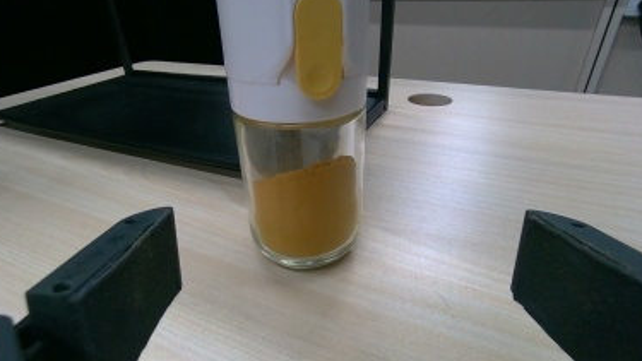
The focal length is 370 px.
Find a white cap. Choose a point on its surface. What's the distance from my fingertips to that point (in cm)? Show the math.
Where the fingertips would meet: pixel (338, 218), depth ≈ 11.2 cm
White cap: pixel (293, 31), depth ≈ 15.0 cm
Forward = object depth − fingertip depth = 15.0 − 11.2 = 3.8 cm
Right of the fingertips ≈ -1.5 cm
Down from the fingertips ≈ -7.3 cm
Straight-line distance = √(forward² + right² + down²) = √(3.8² + (-1.5)² + (-7.3)²) = 8.4 cm
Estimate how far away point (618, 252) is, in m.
0.07
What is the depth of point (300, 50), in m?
0.15
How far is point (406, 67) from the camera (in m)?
1.47
